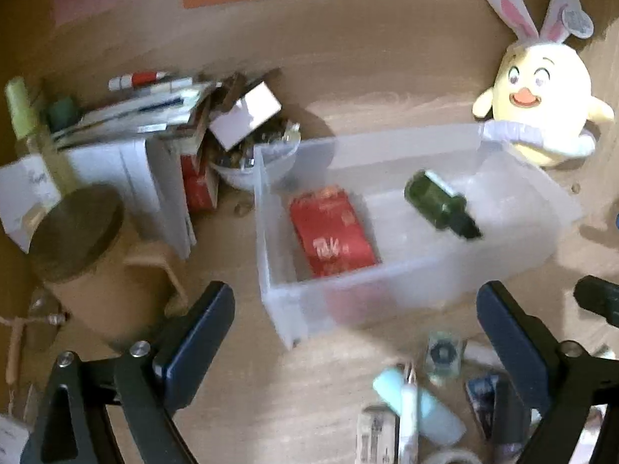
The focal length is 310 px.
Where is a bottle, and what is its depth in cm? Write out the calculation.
Location: (430, 194)
Opposite edges: (430, 223), (459, 194)
Apparent size = sqrt((459 - 430)^2 + (223 - 194)^2) = 41 px
Physical size ≈ 3.9 cm
Distance from the camera = focal length * physical size / apparent size = 310 * 3.9 / 41 = 29.5 cm
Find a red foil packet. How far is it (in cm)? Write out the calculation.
Location: (335, 244)
Opposite edges: (301, 244), (358, 221)
Apparent size = sqrt((358 - 301)^2 + (244 - 221)^2) = 61 px
Physical size ≈ 5.5 cm
Distance from the camera = focal length * physical size / apparent size = 310 * 5.5 / 61 = 28.0 cm
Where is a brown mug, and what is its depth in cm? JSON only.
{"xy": [115, 280], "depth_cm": 14.5}
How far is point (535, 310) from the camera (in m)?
0.224
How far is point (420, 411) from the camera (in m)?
0.158
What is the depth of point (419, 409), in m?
0.159
